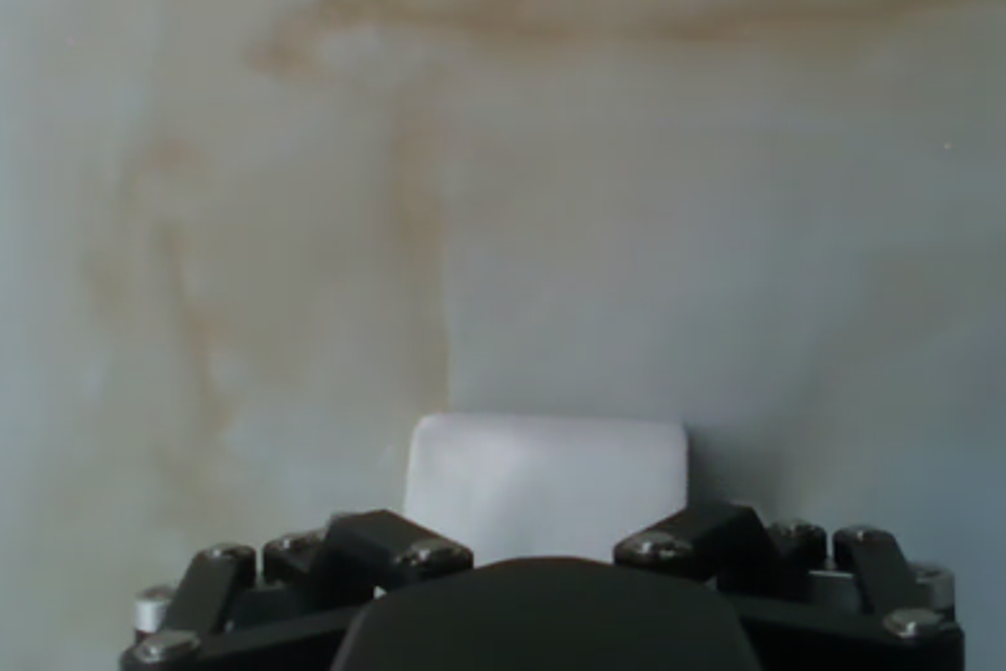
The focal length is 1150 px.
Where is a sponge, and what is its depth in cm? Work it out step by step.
Location: (531, 487)
Endpoints: (408, 487), (684, 496)
Size in the image = sqrt((684 - 408)^2 + (496 - 487)^2) = 276 px
Real size ≈ 6.8 cm
Distance = focal length * real size / size in the image = 1150 * 6.8 / 276 = 28.3 cm
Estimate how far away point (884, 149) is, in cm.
30.7
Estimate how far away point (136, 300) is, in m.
0.310
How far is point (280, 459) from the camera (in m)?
0.310
